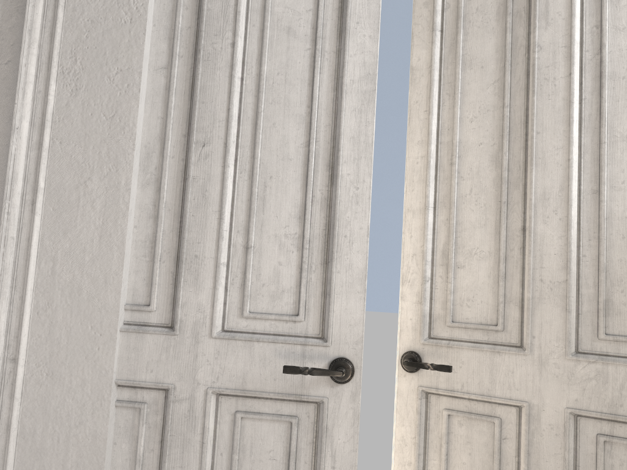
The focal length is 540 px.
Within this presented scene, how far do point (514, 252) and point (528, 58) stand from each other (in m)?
0.70

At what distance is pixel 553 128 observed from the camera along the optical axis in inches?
73.1

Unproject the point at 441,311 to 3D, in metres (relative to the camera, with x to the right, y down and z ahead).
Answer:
(0.47, 0.26, 2.00)

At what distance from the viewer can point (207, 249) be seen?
176 centimetres

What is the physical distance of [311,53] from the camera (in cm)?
181

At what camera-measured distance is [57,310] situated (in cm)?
178

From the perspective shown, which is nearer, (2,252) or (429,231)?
(2,252)

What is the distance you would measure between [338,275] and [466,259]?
552 millimetres

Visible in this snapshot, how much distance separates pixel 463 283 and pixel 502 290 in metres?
0.14

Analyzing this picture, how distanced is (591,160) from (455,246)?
0.53 meters

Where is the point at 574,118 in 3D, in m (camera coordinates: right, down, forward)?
(0.88, -0.41, 1.83)

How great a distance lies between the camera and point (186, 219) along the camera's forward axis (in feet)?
5.81

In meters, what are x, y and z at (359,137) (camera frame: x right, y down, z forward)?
(0.15, -0.33, 1.74)

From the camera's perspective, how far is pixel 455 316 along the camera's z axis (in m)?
1.97

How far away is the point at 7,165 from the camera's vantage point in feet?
6.07

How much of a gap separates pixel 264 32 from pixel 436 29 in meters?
0.72

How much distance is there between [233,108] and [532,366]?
1312 mm

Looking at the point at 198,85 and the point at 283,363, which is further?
the point at 198,85

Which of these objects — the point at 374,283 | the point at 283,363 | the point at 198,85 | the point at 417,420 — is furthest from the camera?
the point at 374,283

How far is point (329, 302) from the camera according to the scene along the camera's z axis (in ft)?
5.58

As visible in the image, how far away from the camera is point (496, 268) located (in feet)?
6.29

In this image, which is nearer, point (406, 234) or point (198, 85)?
point (198, 85)

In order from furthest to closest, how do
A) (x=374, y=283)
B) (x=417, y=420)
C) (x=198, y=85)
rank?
(x=374, y=283) > (x=417, y=420) > (x=198, y=85)
